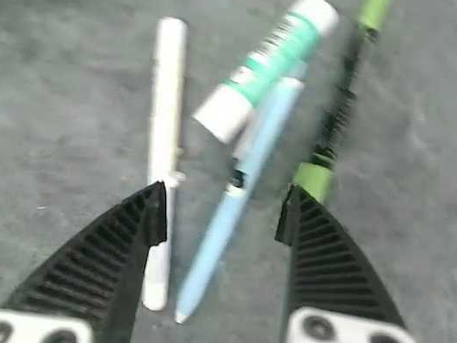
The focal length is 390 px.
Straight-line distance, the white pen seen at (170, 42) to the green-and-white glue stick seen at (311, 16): 6.8cm.
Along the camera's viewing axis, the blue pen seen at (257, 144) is 19.7cm out.
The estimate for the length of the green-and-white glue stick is 8.2cm.
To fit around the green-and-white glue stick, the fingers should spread 1.9cm.
